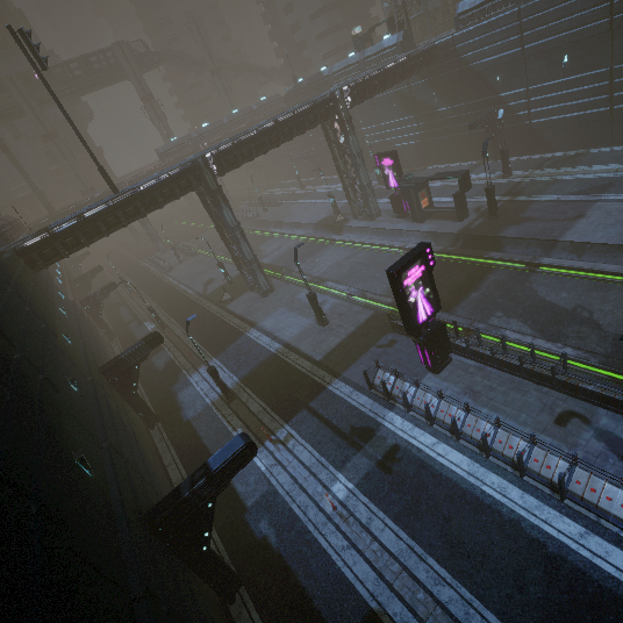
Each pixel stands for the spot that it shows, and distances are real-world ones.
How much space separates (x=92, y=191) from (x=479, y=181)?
58188 mm

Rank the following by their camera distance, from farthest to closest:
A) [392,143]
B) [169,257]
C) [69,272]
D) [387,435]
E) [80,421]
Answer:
[169,257]
[69,272]
[392,143]
[387,435]
[80,421]

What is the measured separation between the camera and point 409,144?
44.1 m

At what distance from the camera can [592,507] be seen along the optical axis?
11205mm

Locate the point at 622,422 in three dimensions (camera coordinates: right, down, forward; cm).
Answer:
(1051, 371, 1292)

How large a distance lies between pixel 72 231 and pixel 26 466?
1949 centimetres

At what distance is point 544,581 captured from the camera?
1045 cm

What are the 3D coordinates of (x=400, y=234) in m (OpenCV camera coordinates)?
(7.79, -6.85, 32.45)

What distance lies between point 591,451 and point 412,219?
2438 cm

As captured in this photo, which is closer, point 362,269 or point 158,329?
point 362,269

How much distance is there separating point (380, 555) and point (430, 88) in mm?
41777

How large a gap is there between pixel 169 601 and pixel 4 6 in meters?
89.7

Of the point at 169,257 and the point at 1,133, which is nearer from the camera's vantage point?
the point at 169,257

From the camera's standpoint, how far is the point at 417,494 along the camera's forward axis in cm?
1356

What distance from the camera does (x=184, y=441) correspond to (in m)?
20.6

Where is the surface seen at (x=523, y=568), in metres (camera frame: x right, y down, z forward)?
(5.93, 7.17, 10.82)

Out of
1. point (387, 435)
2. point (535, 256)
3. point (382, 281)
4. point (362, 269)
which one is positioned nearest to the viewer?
point (387, 435)

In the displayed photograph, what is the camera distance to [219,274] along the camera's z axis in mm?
40704

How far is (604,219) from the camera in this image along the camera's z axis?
883 inches

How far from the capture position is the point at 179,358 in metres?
28.5

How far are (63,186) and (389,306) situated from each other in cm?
7207

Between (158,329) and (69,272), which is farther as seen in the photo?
(69,272)

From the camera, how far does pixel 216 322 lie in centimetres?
3113
